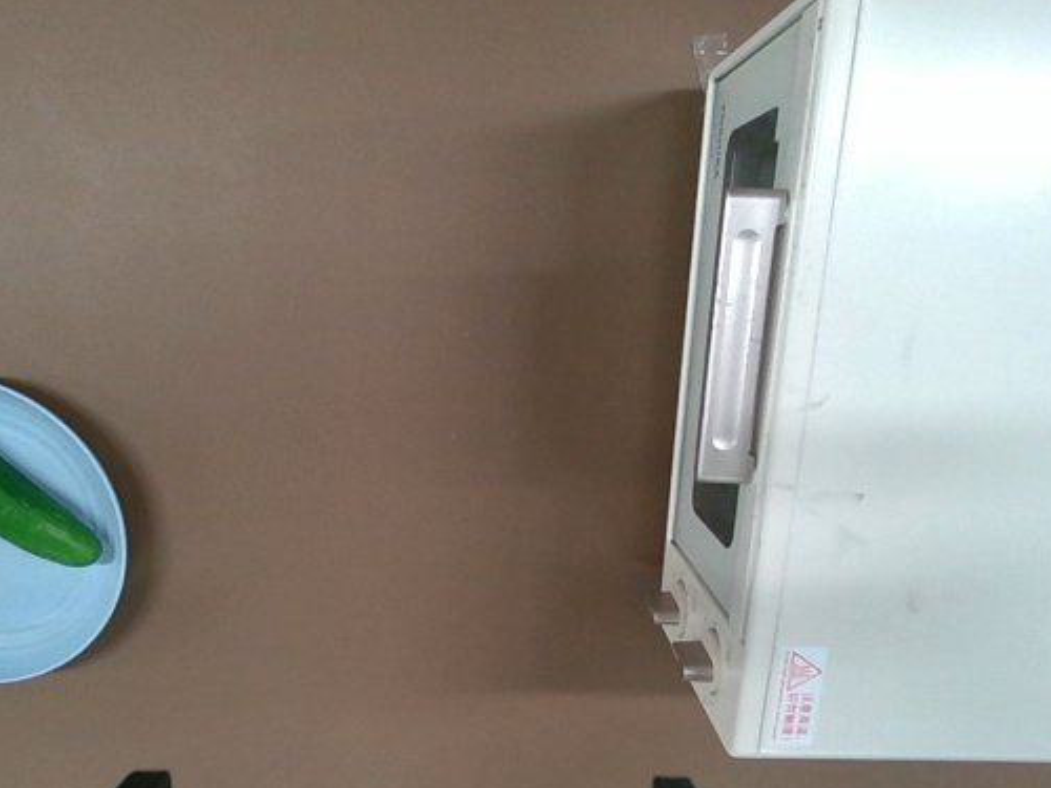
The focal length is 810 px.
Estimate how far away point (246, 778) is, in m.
0.64
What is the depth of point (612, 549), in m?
0.60
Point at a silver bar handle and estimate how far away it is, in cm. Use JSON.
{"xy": [751, 213], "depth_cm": 35.6}
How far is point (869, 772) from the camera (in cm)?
65.9
